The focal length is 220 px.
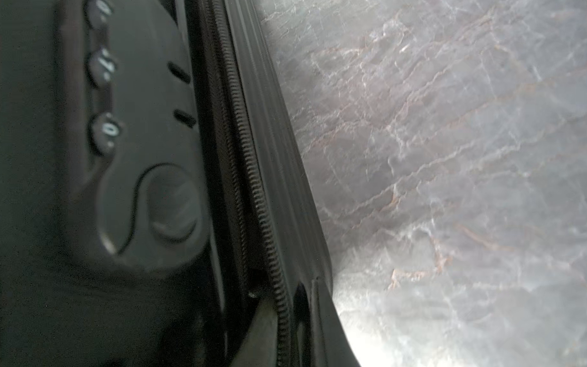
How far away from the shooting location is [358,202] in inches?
6.77

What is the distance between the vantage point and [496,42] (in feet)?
0.50

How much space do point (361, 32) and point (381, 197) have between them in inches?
5.53

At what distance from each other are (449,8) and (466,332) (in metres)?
0.22

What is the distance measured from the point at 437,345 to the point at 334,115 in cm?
17.1

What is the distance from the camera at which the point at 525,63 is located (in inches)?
5.66

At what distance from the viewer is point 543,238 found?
0.13 meters

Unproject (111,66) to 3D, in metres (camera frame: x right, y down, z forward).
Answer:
(-0.059, -0.035, 0.069)

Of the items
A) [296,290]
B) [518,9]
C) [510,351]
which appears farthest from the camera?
[518,9]

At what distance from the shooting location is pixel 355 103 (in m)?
0.18

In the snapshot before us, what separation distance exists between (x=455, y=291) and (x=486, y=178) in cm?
7.3

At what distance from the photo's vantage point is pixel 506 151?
14.1cm

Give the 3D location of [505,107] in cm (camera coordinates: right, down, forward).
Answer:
(14.5, -4.9, 14.5)

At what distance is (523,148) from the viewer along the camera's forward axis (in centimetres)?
13.8

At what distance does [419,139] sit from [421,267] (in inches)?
3.40

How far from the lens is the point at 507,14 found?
15.1 cm

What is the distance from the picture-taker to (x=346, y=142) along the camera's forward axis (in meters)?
0.18

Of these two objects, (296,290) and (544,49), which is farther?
(544,49)

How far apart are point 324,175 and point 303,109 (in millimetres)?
63

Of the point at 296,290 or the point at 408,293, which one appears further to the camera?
the point at 408,293

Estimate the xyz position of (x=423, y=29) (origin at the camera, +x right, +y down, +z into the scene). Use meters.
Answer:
(0.107, -0.117, 0.172)

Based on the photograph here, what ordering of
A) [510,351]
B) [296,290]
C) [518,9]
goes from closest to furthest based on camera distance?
[296,290] → [510,351] → [518,9]

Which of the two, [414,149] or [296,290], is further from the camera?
[414,149]
